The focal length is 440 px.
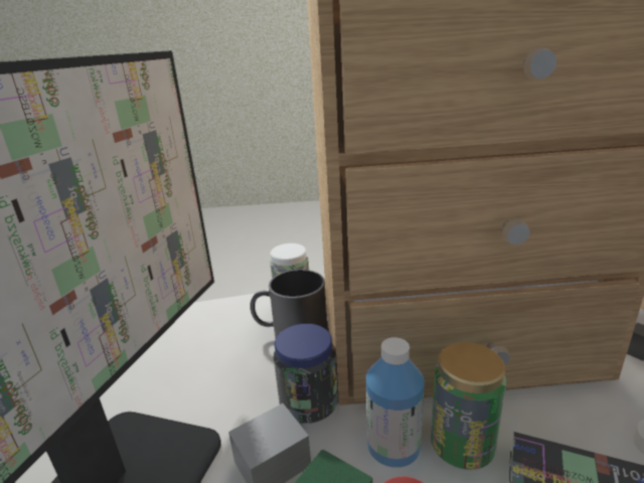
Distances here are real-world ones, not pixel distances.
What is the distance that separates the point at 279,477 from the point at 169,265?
28.3cm

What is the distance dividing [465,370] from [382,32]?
1.145 ft

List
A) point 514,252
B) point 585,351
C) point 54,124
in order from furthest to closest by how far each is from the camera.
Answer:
point 585,351 > point 514,252 > point 54,124

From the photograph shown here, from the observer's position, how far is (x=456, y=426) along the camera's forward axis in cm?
47.5

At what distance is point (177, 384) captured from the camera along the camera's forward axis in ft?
2.150

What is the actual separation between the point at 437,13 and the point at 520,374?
1.504ft

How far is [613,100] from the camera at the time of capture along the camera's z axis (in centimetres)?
43.8

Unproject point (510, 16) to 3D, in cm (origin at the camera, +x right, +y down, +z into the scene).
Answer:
(17.3, -20.7, 40.0)

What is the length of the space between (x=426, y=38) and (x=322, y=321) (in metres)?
0.451

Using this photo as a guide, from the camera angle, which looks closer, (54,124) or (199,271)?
(54,124)

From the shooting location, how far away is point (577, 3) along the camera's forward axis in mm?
399

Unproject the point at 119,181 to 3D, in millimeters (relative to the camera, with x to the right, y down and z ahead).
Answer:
(-213, -63, 457)

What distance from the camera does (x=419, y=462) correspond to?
514 millimetres

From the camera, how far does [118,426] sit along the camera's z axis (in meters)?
0.577

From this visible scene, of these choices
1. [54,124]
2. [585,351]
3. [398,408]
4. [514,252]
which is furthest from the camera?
[585,351]

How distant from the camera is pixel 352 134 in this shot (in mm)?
435

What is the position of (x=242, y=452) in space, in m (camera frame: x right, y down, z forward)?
(-0.088, 0.233, 0.481)

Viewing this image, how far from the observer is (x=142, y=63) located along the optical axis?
478 mm

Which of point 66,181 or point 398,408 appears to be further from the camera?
point 398,408

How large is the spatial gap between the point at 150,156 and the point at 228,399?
35.2 centimetres

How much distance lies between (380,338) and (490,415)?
14.7cm

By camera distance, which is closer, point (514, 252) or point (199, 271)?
point (514, 252)

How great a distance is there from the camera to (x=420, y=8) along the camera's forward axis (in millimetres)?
392
